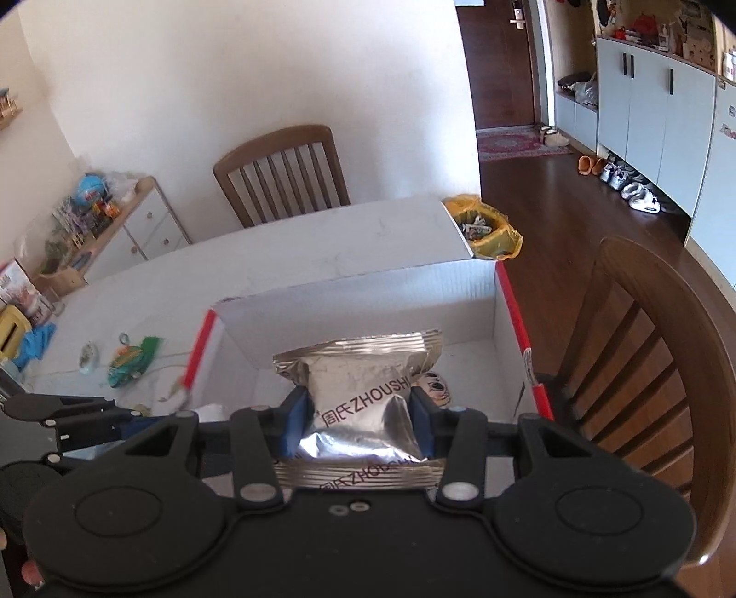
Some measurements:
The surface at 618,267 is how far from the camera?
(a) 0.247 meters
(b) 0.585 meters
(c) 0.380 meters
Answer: (c)
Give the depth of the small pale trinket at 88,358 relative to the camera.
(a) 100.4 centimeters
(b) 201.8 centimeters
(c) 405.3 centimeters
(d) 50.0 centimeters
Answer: (d)
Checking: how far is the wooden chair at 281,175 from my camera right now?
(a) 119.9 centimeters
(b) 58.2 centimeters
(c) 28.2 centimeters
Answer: (a)
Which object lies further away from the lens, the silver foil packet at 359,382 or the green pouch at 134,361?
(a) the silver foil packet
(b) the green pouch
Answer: (b)
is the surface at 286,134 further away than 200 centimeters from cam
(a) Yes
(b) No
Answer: (b)
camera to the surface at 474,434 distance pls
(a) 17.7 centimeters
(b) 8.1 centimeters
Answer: (b)
